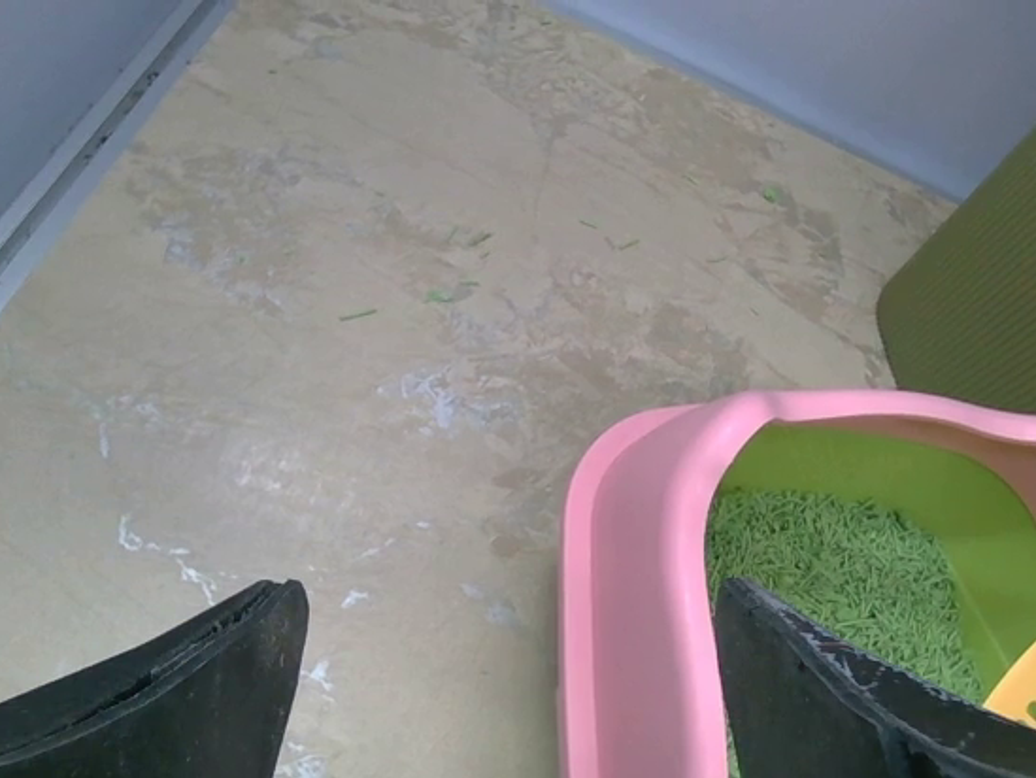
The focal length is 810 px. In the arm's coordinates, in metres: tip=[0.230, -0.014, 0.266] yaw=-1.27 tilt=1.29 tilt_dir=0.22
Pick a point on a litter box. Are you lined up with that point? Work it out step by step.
Litter box: at (1012, 482)
Going straight down, the gripper lands at: (379, 746)
Error right in the image ≈ 0.292 m
Error up in the image ≈ 0.122 m
Image right, in the arm's axes = (cos(yaw), sin(yaw)) = (cos(-1.27), sin(-1.27)) = (0.296, -0.955)
Image up, in the arm's axes = (-sin(yaw), cos(yaw)) = (0.955, 0.296)
Move = error right × image right + error up × image up = 0.292 × (0.296, -0.955) + 0.122 × (0.955, 0.296) = (0.203, -0.243) m
New position = tip + move = (0.230, -0.014) + (0.203, -0.243) = (0.433, -0.257) m
Distance to move = √(0.203² + (-0.243)²) = 0.317 m
Lined up (within 0.02 m)? 0.317 ≥ 0.02, so no
